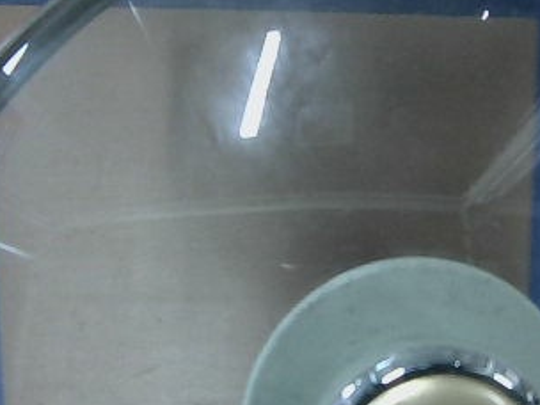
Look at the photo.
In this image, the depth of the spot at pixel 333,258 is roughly 13.7 inches.
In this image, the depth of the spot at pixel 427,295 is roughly 6.7 inches.
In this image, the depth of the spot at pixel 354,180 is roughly 13.5 inches.
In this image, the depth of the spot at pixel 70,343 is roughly 14.4 inches.
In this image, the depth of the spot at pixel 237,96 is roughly 13.4 inches.
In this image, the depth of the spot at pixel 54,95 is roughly 13.6 inches.
